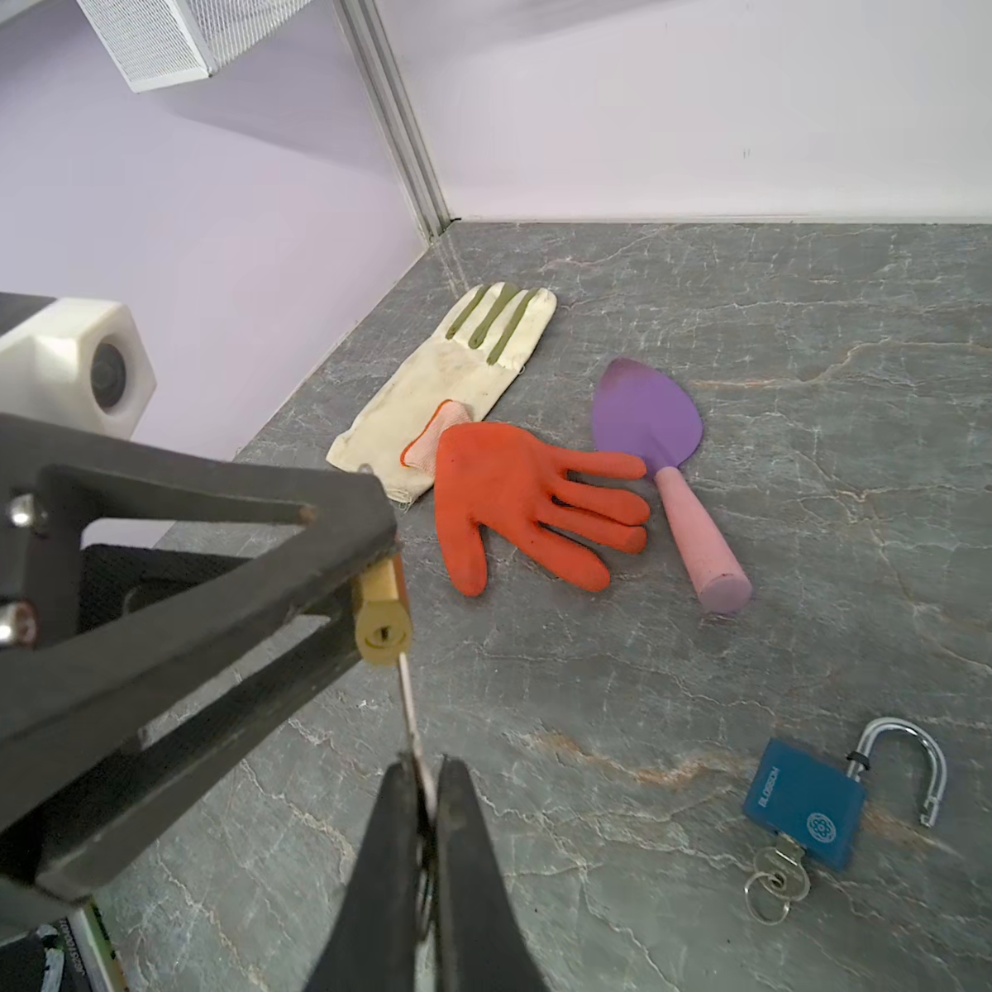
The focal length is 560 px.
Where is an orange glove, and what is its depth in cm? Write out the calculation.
Position in the image: (503, 480)
Opposite edges: (435, 510), (646, 503)
Span in pixels = √((646 - 435)² + (510 - 503)²) = 211 px
True span ≈ 14.9 cm
Depth = focal length × true span / span in pixels = 560 × 14.9 / 211 = 39.5 cm
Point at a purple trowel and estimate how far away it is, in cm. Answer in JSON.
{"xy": [646, 415], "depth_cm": 40.8}
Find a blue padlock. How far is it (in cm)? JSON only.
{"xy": [805, 800], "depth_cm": 24.1}
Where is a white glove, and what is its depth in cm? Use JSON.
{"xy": [469, 360], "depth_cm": 53.1}
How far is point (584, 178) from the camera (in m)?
0.62
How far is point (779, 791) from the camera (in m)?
0.25
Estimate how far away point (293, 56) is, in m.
0.61
